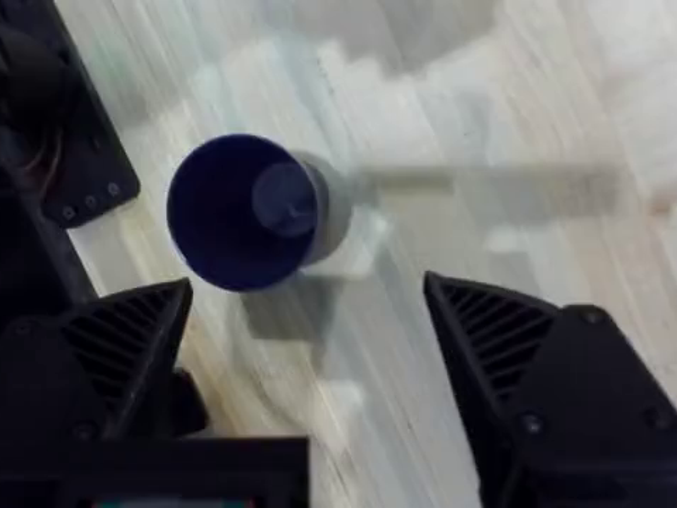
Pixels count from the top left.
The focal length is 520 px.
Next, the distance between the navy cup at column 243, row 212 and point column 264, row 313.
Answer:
3.0 inches.
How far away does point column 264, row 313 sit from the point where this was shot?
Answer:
14.3 inches.
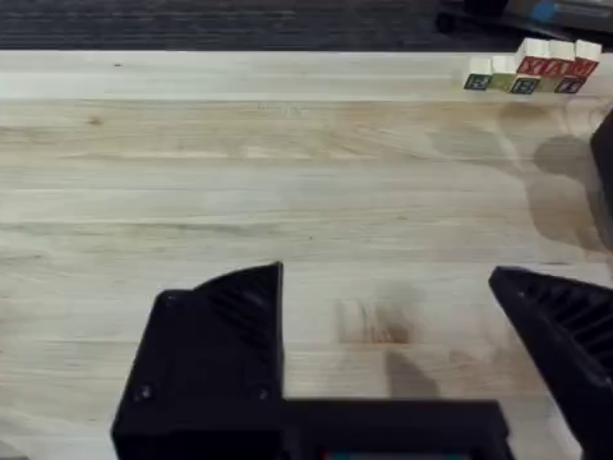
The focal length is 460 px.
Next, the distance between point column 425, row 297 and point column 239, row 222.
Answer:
9.0 inches.
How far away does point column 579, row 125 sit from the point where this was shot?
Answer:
24.6 inches.
